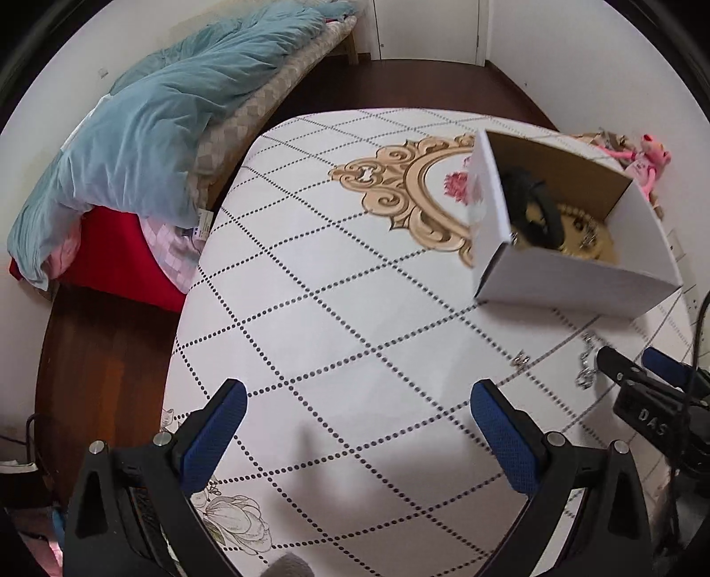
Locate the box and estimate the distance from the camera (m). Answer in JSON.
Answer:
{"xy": [572, 283], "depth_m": 0.134}

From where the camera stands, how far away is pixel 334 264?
21.1 centimetres

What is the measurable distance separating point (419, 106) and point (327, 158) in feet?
4.058

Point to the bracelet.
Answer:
(585,359)

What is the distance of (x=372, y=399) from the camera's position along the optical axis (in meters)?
0.165

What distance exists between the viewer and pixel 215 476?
15.0 centimetres

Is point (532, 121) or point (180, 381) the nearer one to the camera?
point (180, 381)

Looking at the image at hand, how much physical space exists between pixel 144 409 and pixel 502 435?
3.079 feet

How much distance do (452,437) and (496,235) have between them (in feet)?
0.406

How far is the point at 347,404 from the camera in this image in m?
0.166

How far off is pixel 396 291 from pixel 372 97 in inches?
59.21

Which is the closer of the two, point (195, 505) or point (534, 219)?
point (195, 505)

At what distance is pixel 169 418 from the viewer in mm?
171

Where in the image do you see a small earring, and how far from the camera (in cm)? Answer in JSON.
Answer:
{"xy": [520, 358], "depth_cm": 16.2}

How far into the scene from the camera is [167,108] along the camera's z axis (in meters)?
0.228

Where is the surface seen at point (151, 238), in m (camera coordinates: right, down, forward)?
(-0.305, -0.095, 0.314)

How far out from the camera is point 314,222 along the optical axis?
0.762 ft

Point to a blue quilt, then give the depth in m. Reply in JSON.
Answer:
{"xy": [155, 124], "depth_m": 0.220}

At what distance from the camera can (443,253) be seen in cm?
20.4

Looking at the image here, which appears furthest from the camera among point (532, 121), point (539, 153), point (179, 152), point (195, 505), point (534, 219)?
point (532, 121)

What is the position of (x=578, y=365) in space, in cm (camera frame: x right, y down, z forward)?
(16.7, 4.8, 15.1)
